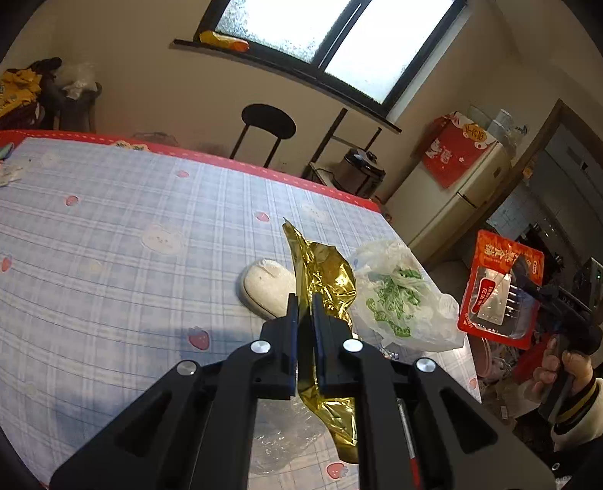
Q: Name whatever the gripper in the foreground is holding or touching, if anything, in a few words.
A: A crumpled gold foil wrapper
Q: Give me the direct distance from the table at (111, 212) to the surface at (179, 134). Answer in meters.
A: 1.018 m.
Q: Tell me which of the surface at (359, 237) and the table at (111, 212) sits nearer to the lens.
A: The table at (111, 212).
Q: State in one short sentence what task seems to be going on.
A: Someone seems to be using hand-held grippers to pick up wrappers and packaging from the table.
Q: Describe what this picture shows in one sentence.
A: A black gripper holds a piece of gold foil over a table with a checked, strawberry-dotted cloth, where a white object and a clear plastic bag lie, while another hand-held gripper at the right holds a red package, with a chair, a window and a fridge in the background.
